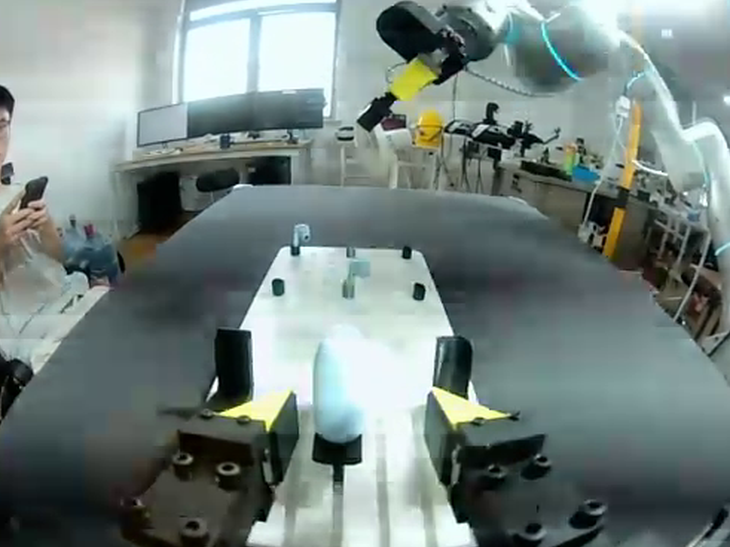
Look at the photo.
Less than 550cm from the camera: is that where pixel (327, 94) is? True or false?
True
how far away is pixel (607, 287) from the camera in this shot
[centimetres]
Close to 31.2cm.
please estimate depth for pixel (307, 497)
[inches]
That's 4.4in.
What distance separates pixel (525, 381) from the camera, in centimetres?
It's about 18.5cm away.
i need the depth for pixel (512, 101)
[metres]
The camera is 2.231m from pixel (512, 101).
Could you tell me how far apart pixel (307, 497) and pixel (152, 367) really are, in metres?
They're about 0.144m apart.
